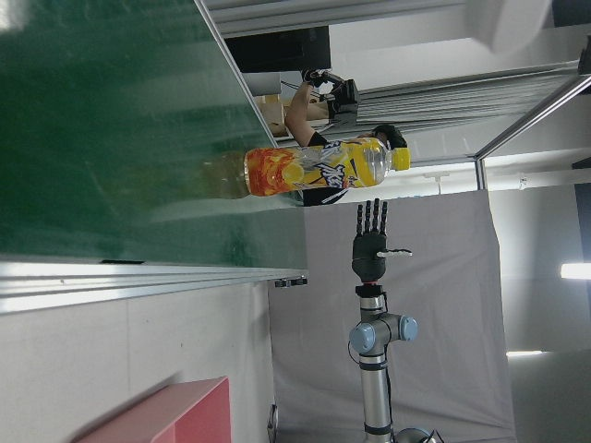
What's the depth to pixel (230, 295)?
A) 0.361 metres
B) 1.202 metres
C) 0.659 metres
B) 1.202 metres
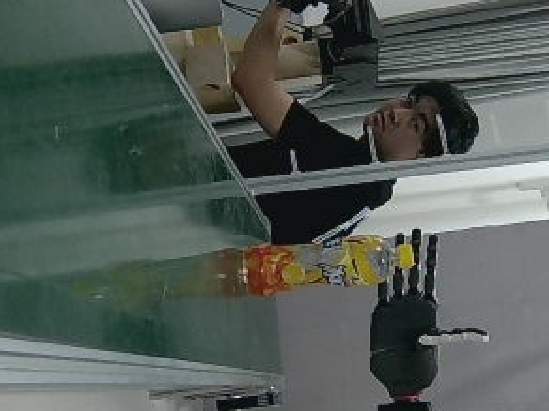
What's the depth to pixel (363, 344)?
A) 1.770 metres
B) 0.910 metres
A) 1.770 metres
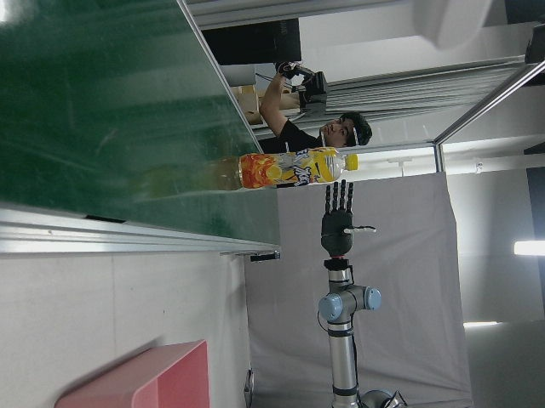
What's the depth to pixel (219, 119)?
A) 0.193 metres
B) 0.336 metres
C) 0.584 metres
C) 0.584 metres
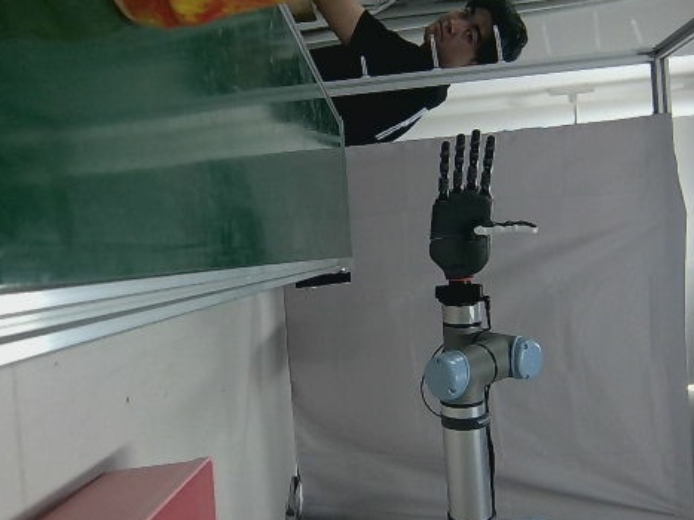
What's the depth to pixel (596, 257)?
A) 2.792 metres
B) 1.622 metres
B) 1.622 metres
